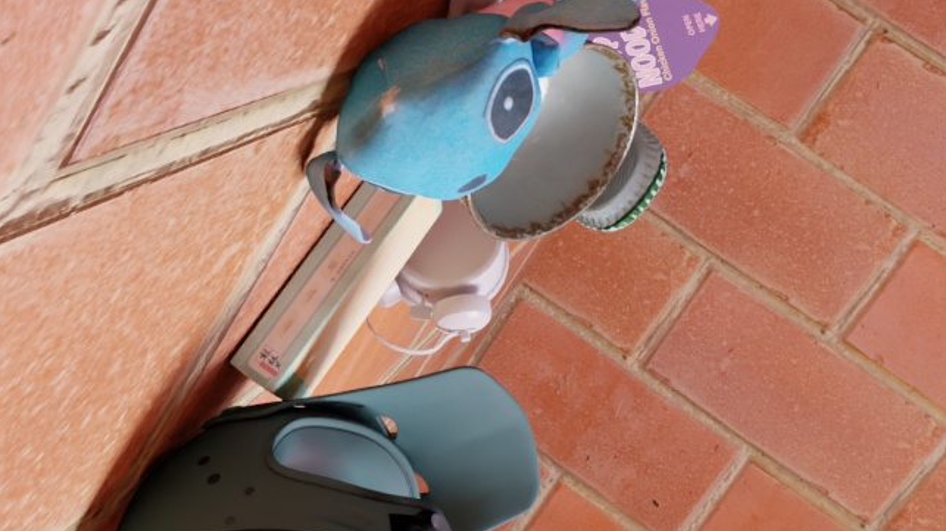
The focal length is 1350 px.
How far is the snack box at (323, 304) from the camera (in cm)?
99.1
